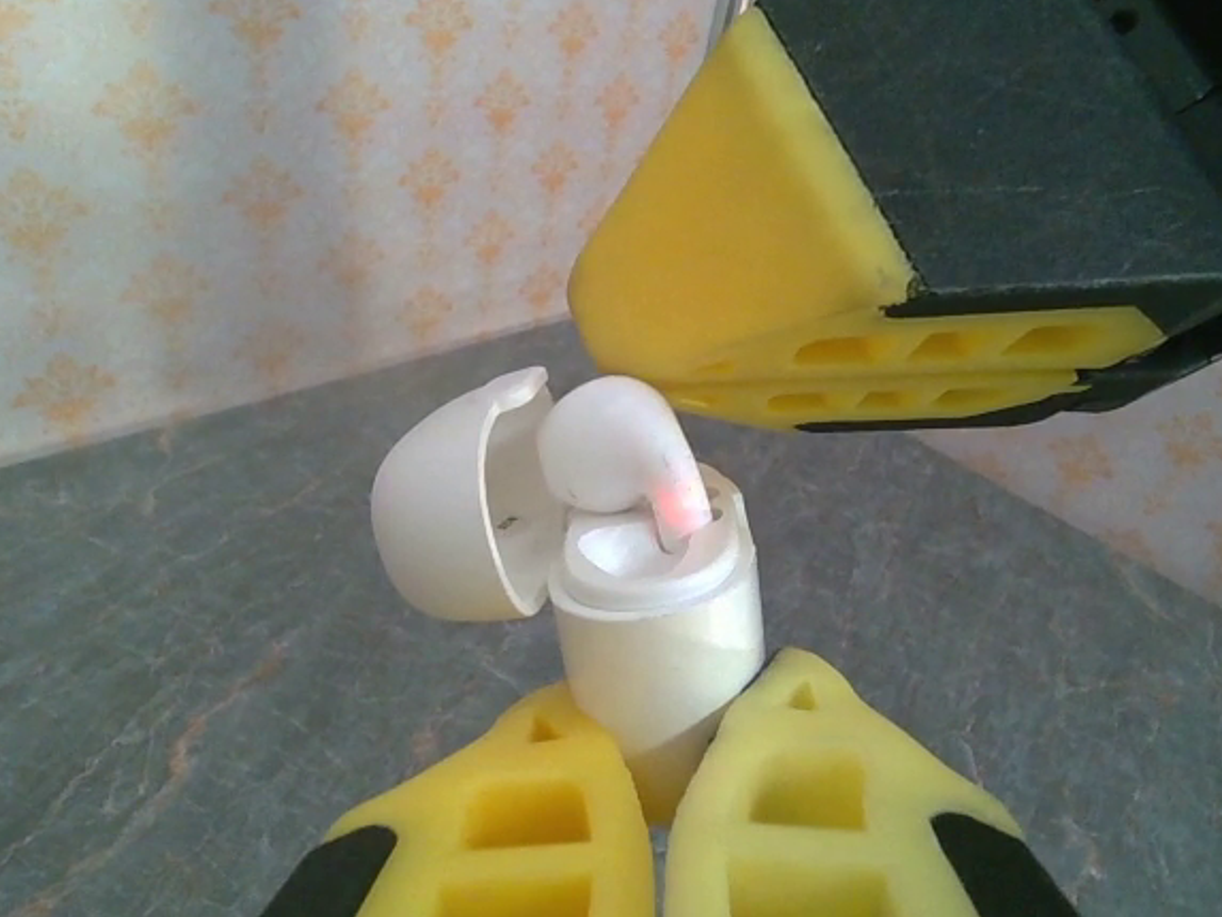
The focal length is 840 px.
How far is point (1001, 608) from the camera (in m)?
0.62
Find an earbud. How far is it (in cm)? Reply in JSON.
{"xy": [615, 451], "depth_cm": 7.9}
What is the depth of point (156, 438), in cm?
59.7
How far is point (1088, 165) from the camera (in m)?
0.08
